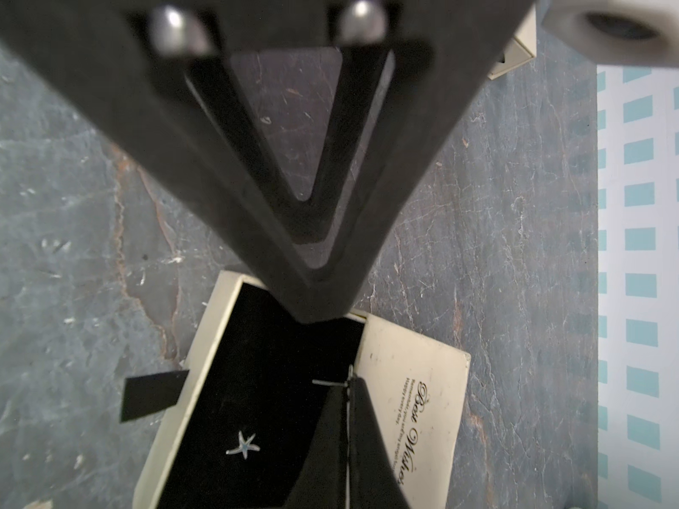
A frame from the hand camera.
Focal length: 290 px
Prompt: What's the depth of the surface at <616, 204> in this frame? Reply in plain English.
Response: Relative to the camera, the surface at <616, 204> sits at a depth of 42.1 cm.

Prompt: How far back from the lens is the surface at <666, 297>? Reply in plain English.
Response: The distance between the lens and the surface at <666, 297> is 37.5 cm.

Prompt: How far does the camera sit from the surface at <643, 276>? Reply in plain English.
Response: The depth of the surface at <643, 276> is 39.3 cm.

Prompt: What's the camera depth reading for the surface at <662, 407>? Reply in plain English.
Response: Seen from the camera, the surface at <662, 407> lies at a depth of 36.9 cm.

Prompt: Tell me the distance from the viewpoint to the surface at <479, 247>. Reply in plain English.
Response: The range from the camera to the surface at <479, 247> is 23.1 cm.

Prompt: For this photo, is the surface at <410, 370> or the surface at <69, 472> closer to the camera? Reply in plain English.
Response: Between the surface at <410, 370> and the surface at <69, 472>, the one closer to the camera is the surface at <69, 472>.

